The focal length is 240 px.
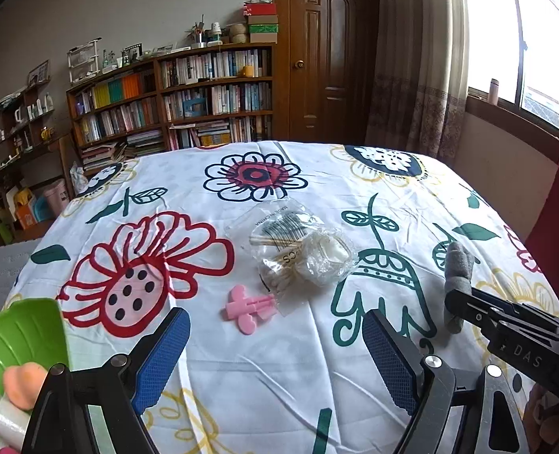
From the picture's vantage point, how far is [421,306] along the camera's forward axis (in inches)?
7.13

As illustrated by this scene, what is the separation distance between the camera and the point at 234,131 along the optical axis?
166.2 centimetres

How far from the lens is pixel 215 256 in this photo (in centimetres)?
22.2

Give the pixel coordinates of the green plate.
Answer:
[18, 331]

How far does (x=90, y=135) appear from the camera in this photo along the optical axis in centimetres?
140.2

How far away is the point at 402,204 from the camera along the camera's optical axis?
1.001 ft

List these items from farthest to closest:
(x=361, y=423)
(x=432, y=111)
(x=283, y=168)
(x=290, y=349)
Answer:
(x=432, y=111) → (x=283, y=168) → (x=290, y=349) → (x=361, y=423)

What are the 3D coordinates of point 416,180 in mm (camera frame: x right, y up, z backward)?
(238, 84, -369)

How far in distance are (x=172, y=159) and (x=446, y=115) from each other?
147.7cm

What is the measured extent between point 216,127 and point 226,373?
5.684ft

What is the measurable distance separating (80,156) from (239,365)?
2.155 m

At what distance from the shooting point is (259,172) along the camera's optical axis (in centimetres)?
35.6

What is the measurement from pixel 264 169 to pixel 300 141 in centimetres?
167.5

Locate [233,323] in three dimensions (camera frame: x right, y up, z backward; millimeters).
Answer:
(-35, -73, -171)

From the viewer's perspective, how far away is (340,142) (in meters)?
1.969

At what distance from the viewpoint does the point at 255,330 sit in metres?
0.168

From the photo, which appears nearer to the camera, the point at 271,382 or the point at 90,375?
the point at 90,375

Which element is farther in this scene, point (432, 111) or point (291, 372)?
point (432, 111)
